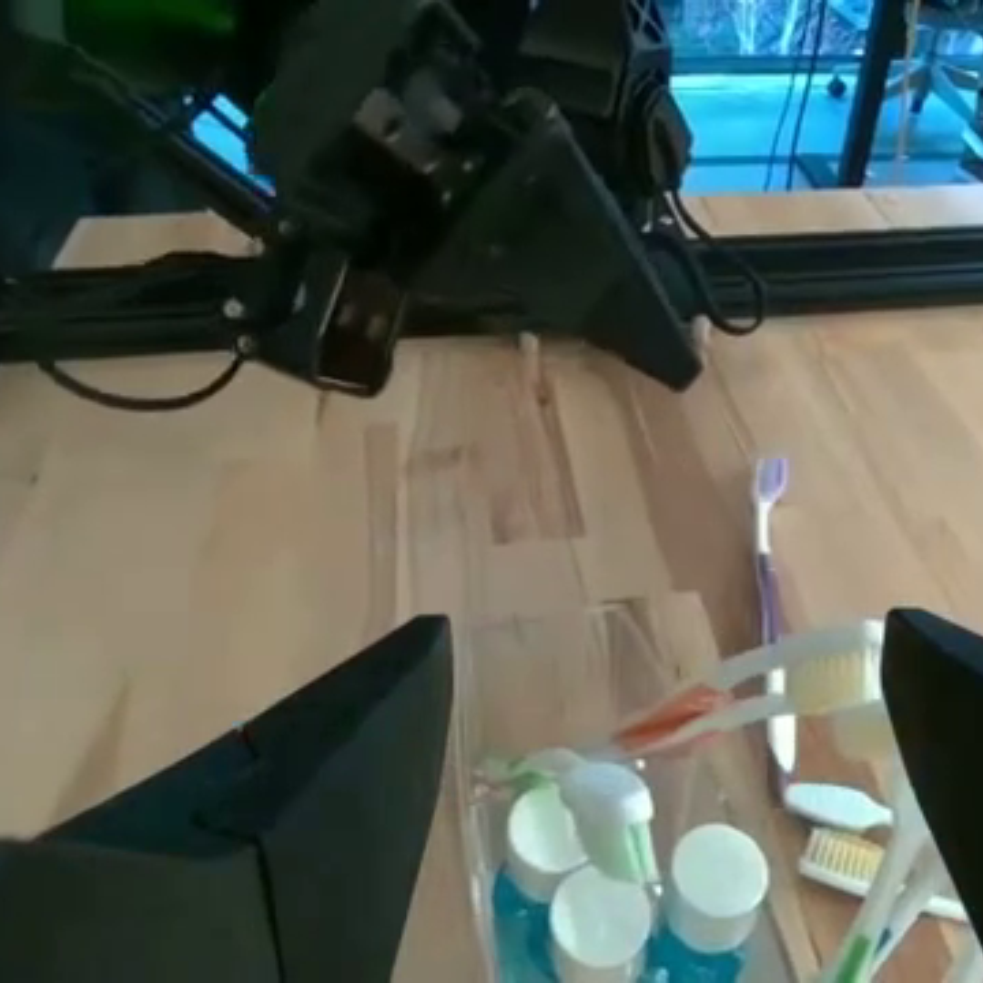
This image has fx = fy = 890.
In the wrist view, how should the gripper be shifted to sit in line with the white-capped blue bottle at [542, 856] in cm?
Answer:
left by 2.4cm, then down by 9.5cm
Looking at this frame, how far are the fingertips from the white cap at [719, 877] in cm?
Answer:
11.7cm
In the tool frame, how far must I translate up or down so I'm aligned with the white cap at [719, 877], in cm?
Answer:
down by 9.8cm
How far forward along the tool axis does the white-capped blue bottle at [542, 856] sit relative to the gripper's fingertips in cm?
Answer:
6.6cm
